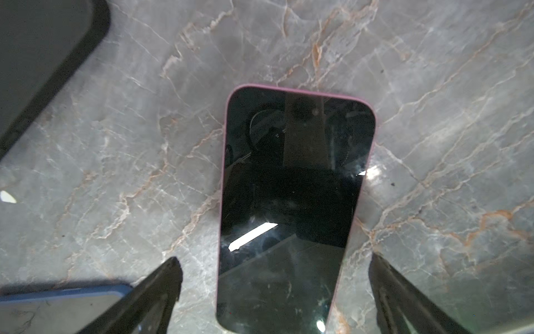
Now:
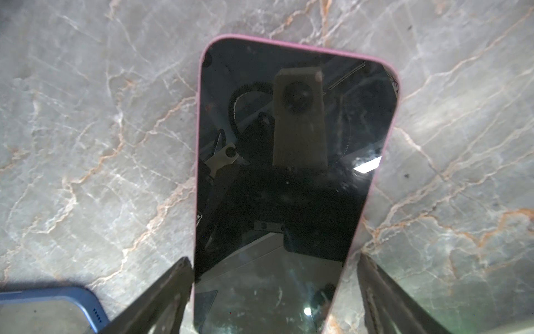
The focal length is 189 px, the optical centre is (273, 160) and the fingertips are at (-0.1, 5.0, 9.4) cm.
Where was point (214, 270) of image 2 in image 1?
[234, 266]
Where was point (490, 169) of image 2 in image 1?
[464, 177]
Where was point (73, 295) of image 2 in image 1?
[121, 291]
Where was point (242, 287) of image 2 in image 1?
[257, 281]
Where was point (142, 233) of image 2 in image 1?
[178, 237]
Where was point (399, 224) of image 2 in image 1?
[391, 226]
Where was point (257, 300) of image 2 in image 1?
[270, 293]
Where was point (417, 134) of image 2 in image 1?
[397, 150]
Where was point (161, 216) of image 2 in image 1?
[194, 222]
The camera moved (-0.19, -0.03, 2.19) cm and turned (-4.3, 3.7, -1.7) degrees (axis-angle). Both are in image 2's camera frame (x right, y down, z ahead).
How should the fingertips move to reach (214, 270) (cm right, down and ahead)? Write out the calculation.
Same point in image 1: (234, 266)
Lens distortion: small
Corrected for the turn = (234, 266) rotated by (4.3, -3.7, 1.7) degrees = (220, 248)
Parallax in y = 248 - 270 = -22 px
Pixels from centre = 248 - 160 = 88 px
Depth = (focal length · move down - pixels from centre · move ahead) / parallax = (189 · (-0.03) - 88 · 2.19) / (-22) = (-5.67 - 192.72) / (-22) = -198.39 / (-22) = 9.0 cm
Right of the camera ≈ -2.9 cm
Down from the camera ≈ 5.0 cm
Offset = (right, down, depth) - fingertips = (-2.9, 5.0, 9.0) - (-0.1, 5.0, 9.4) = (-2.8, 0.0, -0.4) cm
Between the fingers? maybe
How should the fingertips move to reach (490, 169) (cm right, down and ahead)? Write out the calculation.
Same point in image 1: (464, 177)
Lens distortion: small
Corrected for the turn = (464, 177) rotated by (4.3, -3.7, 1.7) degrees = (440, 167)
Parallax in x = 440 - 490 = -50 px
Pixels from centre = 440 - 273 = 167 px
Depth = (focal length · move right - pixels from centre · move ahead) / parallax = (189 · (-0.19) - 167 · 2.19) / (-50) = (-35.91 - 365.73) / (-50) = -401.64 / (-50) = 8.0 cm
Right of the camera = (x - centre x) · depth / focal length = (490 - 273) · 8.0 / 189 = 9.2 cm
Down from the camera = (y - centre y) · depth / focal length = (169 - 160) · 8.0 / 189 = 0.4 cm
Offset = (right, down, depth) - fingertips = (9.2, 0.4, 8.0) - (-0.1, 5.0, 9.4) = (9.3, -4.6, -1.4) cm
Between the fingers? no
